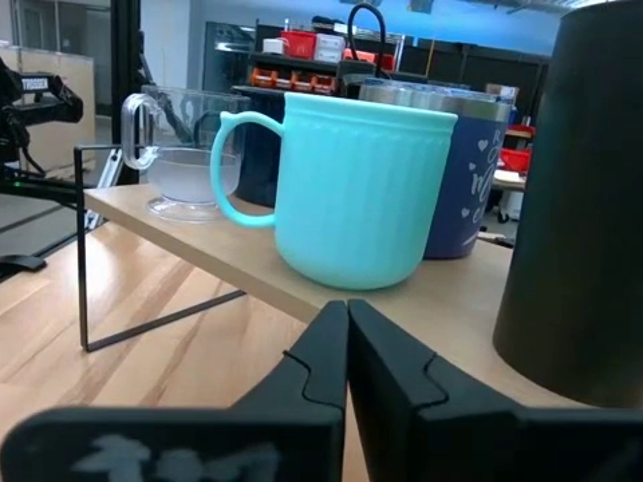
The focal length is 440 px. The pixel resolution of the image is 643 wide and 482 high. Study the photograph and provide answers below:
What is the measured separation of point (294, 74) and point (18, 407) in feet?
7.540

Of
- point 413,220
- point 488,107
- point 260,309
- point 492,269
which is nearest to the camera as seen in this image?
point 413,220

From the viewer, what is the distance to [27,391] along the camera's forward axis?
317 millimetres

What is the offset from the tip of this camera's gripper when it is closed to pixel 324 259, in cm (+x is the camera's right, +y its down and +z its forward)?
(-0.4, -1.1, 9.9)

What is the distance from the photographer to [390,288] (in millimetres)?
233

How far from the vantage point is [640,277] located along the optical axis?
5.69 inches

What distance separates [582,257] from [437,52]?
17.493 feet

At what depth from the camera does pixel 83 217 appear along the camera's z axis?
0.331 meters

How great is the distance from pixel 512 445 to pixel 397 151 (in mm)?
163

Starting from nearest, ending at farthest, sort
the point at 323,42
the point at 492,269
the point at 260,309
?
1. the point at 492,269
2. the point at 260,309
3. the point at 323,42

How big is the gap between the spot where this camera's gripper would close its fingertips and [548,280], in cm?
9.4

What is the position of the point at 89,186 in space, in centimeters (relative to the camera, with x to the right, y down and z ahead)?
(-42.4, -9.9, 76.9)

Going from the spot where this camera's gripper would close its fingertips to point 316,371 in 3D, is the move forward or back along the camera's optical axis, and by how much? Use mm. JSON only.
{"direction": "back", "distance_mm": 42}

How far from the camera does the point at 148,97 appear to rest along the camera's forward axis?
253mm

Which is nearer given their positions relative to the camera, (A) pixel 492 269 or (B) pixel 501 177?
(A) pixel 492 269

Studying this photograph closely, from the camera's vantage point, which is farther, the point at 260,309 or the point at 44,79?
the point at 44,79

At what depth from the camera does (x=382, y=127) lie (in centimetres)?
18.5

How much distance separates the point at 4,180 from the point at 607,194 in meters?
0.914

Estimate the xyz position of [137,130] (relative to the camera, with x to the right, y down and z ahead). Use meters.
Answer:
(-0.112, -0.067, 0.258)

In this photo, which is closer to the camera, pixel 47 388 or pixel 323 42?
pixel 47 388

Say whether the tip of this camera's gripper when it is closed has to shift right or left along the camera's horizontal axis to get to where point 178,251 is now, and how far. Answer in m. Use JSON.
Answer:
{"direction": "left", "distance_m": 0.092}

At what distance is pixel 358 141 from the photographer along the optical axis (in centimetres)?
18.7

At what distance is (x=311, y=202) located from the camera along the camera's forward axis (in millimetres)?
204

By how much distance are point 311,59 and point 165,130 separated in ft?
7.437

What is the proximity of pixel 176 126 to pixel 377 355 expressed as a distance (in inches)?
9.29

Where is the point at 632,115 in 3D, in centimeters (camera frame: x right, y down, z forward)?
(9.2, -3.7, 13.1)

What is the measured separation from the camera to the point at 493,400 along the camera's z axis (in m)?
0.059
